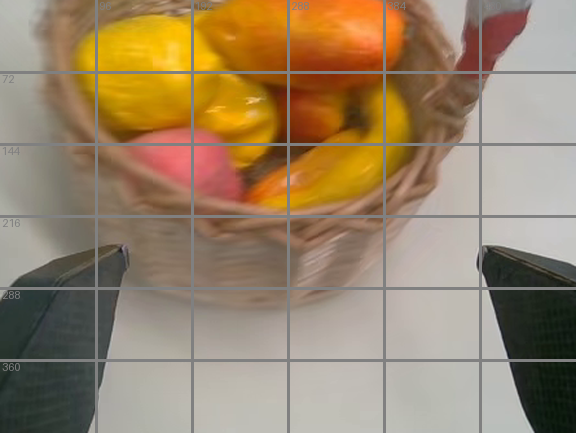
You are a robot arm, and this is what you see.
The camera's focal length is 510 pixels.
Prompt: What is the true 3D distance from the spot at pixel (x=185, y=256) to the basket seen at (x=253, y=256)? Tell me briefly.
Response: Close to 33 mm.

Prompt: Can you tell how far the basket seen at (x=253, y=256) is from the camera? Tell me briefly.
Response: 206 mm from the camera.

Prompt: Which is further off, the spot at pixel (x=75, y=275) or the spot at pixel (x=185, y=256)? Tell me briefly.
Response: I think the spot at pixel (x=185, y=256).

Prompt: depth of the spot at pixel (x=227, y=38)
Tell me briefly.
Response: It's about 254 mm away.

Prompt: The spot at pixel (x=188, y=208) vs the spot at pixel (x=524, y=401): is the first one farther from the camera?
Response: Yes.

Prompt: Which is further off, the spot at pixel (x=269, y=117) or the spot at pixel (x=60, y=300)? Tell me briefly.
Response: The spot at pixel (x=269, y=117) is the more distant one.

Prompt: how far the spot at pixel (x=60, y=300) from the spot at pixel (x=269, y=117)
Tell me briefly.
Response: 211 mm or so.

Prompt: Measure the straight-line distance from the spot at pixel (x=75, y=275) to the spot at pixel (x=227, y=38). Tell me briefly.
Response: roughly 204 mm

